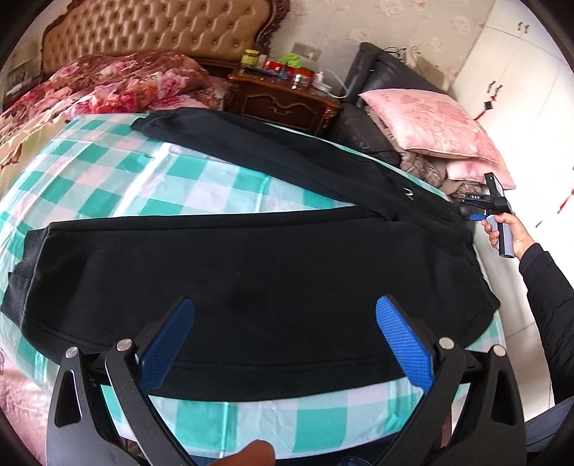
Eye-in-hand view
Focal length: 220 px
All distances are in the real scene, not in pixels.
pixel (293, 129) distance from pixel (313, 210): 88.2 centimeters
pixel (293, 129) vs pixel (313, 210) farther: Pixel (293, 129)
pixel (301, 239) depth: 29.3 centimeters
